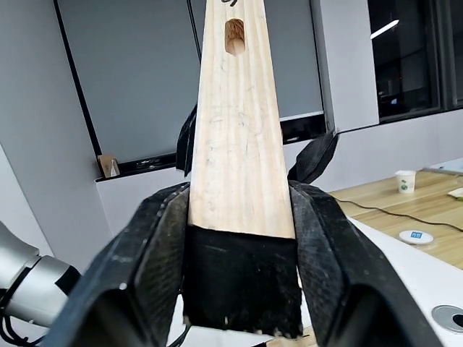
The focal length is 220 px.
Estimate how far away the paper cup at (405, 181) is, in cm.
90.9
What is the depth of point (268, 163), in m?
0.092
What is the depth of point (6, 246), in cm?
24.3
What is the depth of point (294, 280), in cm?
7.7
